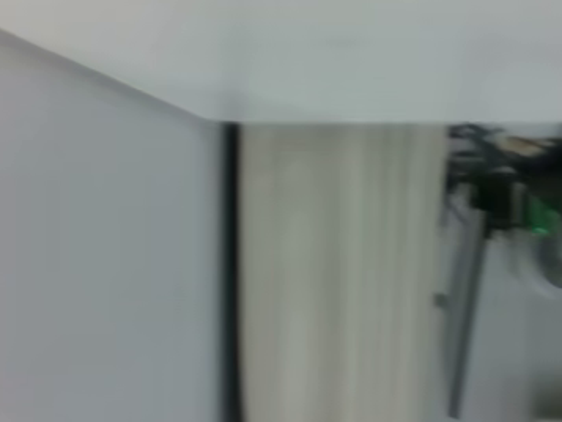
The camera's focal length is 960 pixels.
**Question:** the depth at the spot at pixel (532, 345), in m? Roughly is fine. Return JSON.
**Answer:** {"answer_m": 3.35}

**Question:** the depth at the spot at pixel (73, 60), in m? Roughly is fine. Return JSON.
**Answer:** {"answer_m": 0.52}

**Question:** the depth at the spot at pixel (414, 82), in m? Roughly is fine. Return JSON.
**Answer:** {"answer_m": 0.54}

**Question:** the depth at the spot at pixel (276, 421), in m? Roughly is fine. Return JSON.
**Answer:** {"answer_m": 0.82}

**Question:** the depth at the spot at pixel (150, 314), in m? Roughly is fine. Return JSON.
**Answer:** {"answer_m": 0.66}

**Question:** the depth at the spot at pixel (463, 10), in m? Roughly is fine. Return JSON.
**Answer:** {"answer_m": 0.38}

